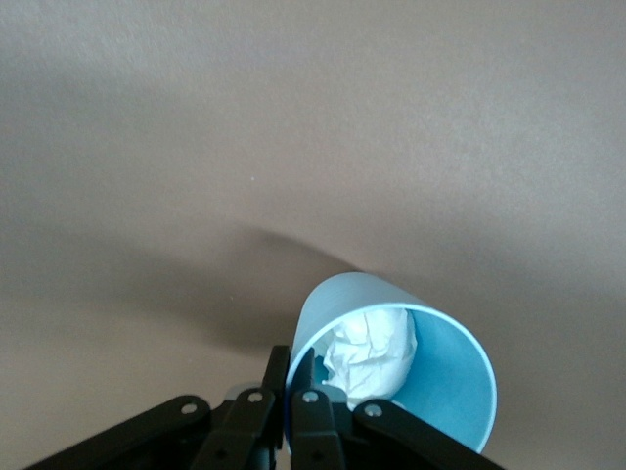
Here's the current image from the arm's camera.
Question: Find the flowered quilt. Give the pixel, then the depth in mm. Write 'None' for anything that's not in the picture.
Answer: None

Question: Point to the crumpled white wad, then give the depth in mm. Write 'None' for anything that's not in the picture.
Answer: 371,353, 188 mm

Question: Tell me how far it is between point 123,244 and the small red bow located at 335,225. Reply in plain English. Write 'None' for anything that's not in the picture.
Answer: None

